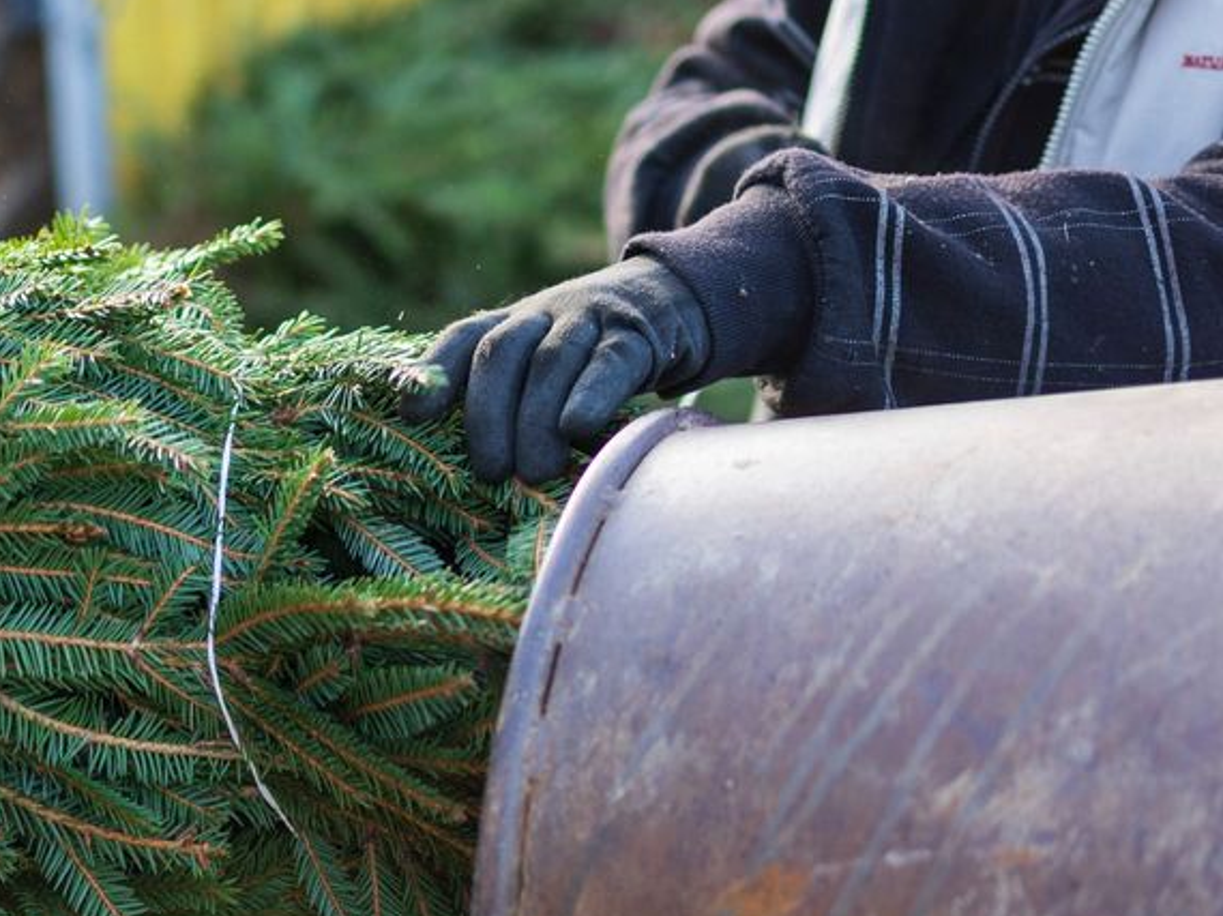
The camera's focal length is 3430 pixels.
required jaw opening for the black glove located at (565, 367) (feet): 0.3
